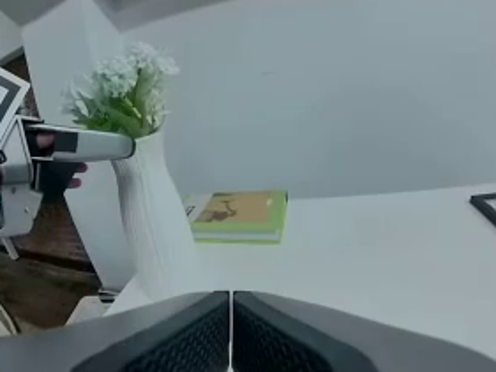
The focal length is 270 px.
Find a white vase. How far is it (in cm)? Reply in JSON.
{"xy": [154, 215], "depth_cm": 33.1}
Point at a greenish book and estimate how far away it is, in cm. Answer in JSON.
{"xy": [251, 219], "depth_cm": 50.1}
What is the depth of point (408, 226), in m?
0.43
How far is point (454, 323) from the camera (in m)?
0.23
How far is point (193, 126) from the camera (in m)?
1.07
